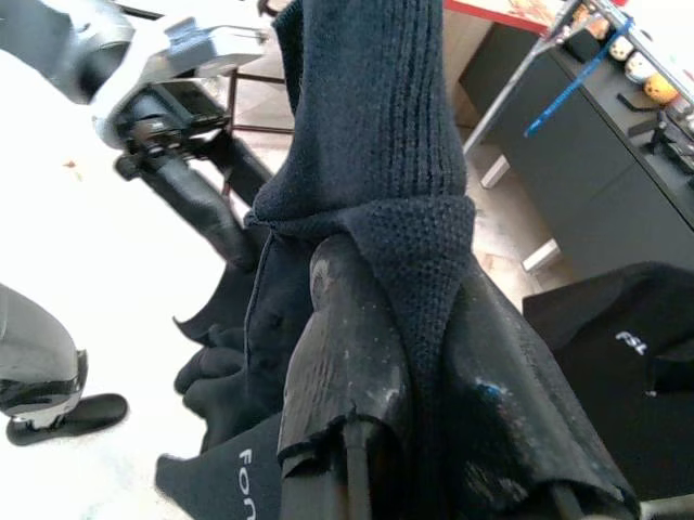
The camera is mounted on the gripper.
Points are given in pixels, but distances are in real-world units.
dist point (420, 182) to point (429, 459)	3.8 cm
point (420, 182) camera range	6.3 cm
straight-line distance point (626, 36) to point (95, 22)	90.0 cm
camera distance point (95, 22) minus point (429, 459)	17.3 cm
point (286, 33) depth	10.1 cm
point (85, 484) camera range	76.9 cm
